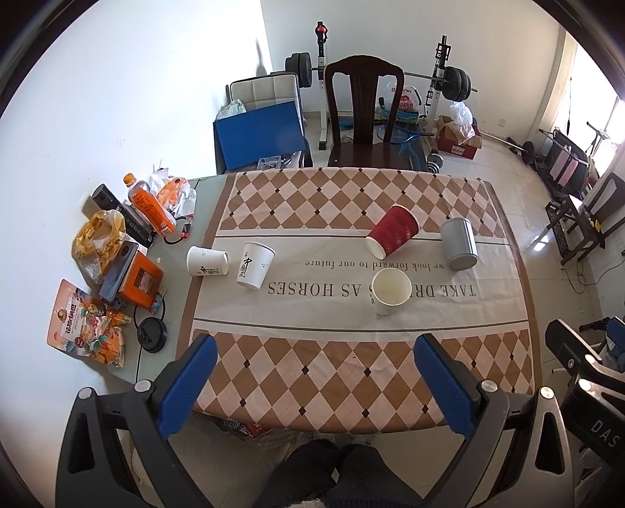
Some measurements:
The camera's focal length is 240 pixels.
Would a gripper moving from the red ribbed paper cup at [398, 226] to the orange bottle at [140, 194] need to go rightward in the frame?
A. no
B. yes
A
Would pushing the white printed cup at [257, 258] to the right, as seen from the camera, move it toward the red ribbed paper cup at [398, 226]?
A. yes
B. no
A
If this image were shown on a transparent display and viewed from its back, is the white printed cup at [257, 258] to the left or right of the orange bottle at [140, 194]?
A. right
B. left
B
